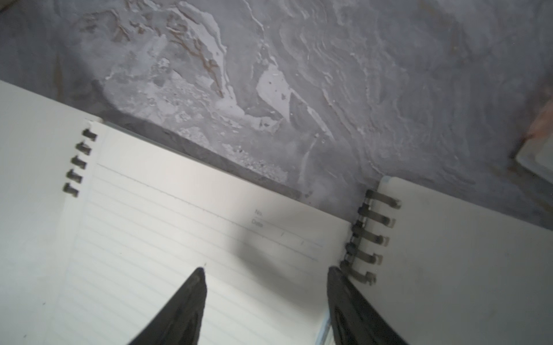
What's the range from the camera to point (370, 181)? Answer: 111 mm.
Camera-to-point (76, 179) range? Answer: 141 mm.
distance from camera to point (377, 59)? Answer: 118 mm.
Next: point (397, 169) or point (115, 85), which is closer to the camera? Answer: Point (397, 169).
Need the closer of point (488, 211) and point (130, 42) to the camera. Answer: Point (488, 211).
